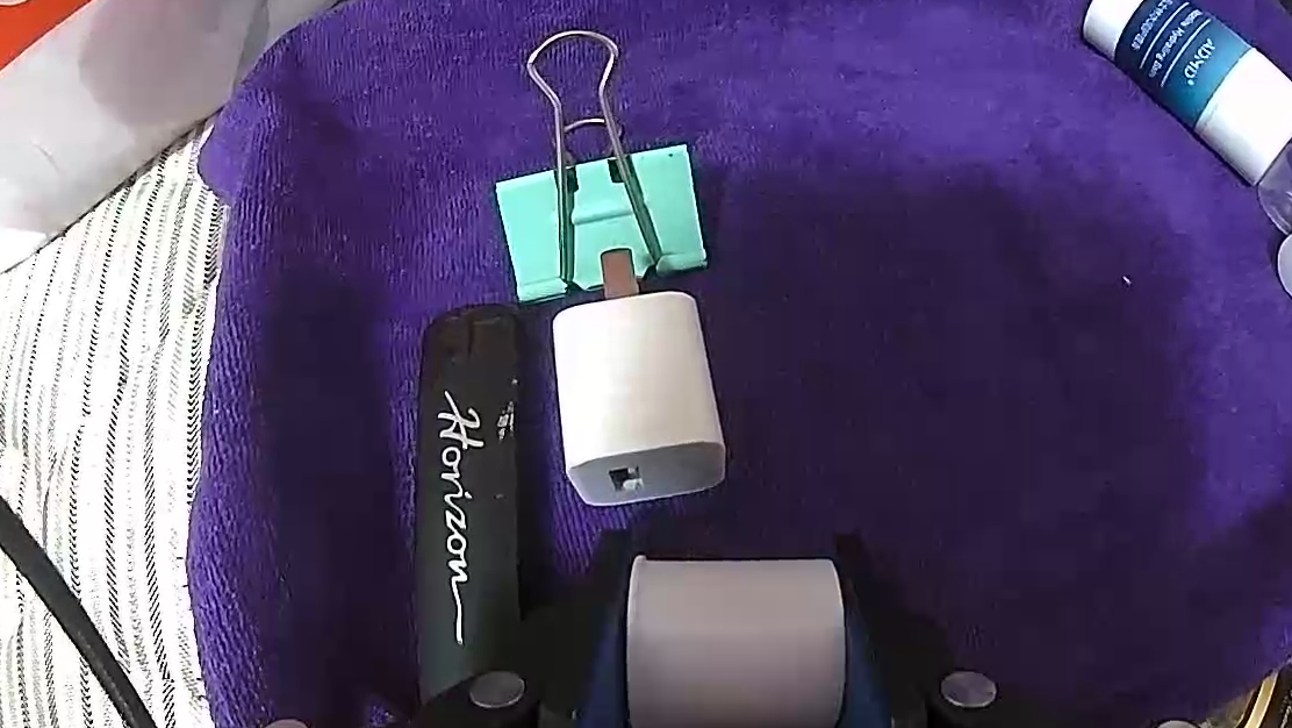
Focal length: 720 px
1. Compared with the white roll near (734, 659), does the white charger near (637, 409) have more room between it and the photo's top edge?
No
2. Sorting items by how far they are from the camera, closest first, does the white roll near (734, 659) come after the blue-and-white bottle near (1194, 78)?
No
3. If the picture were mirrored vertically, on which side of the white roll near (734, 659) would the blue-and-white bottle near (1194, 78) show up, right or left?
Right
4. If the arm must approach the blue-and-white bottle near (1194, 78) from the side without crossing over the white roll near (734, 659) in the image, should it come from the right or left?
Right
